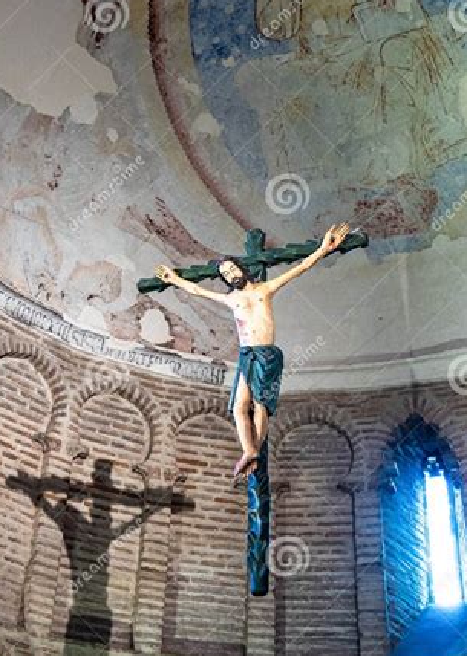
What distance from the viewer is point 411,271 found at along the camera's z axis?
13.9 m

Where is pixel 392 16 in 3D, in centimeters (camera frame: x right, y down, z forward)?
(185, -362, 1357)

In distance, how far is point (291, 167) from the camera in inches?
554

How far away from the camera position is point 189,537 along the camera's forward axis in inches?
491

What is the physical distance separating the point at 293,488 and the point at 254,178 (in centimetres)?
377

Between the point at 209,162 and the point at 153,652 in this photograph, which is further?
the point at 209,162

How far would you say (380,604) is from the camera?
39.4ft

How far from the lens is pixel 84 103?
42.2 ft

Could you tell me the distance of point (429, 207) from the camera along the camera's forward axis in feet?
45.6

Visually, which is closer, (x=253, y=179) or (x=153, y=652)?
(x=153, y=652)

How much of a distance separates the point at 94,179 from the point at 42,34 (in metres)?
1.71

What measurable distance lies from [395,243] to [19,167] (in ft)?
15.0

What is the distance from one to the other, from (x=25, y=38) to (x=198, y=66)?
90.3 inches

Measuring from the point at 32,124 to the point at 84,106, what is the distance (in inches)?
27.6

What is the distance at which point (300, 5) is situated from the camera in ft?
44.8

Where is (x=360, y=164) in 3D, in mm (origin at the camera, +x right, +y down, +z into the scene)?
(1522, -1964, 14048)

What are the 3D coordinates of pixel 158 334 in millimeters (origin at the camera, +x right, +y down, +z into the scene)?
(-854, 69, 13322)

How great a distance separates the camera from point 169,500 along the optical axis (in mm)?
12472

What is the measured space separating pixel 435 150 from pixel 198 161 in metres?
2.79

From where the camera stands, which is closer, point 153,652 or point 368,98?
point 153,652

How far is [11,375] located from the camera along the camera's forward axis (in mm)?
12060
